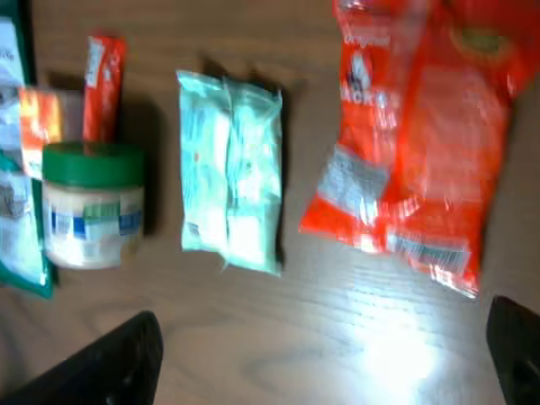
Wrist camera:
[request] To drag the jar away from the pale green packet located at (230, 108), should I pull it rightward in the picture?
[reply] No.
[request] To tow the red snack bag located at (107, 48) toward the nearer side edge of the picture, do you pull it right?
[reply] No.
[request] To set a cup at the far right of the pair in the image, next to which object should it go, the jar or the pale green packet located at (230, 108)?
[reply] The pale green packet.
